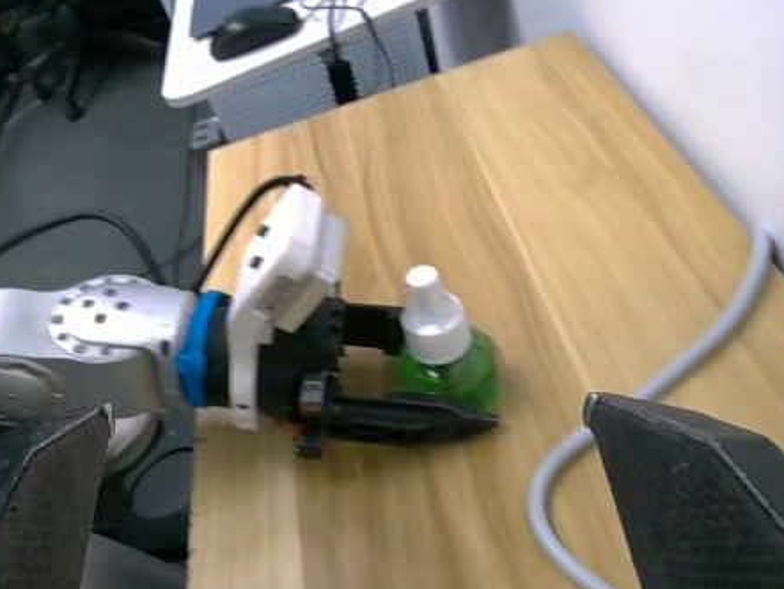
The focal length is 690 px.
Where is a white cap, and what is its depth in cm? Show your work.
Position in the image: (437, 327)
Edge pixels: (424, 264), (443, 362)
Apparent span = √((443 − 424)² + (362 − 264)²) = 100 px
Physical span ≈ 4.4 cm
Depth = focal length × physical span ÷ apparent span = 690 × 4.4 ÷ 100 = 30.4 cm
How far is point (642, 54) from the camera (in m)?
0.429
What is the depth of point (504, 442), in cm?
31.4
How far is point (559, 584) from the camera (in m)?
0.268
